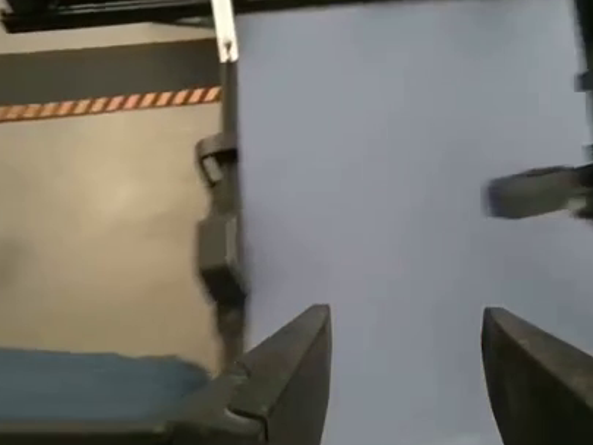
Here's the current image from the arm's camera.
Ranking the spot at pixel [205, 167] and the spot at pixel [554, 32] by depth, the farther comes out as the spot at pixel [554, 32].
By my estimate, the spot at pixel [87, 290] is 139.4 cm from the camera.
The straight-line distance between the spot at pixel [205, 167] and the spot at pixel [535, 237] is 30.3 cm.
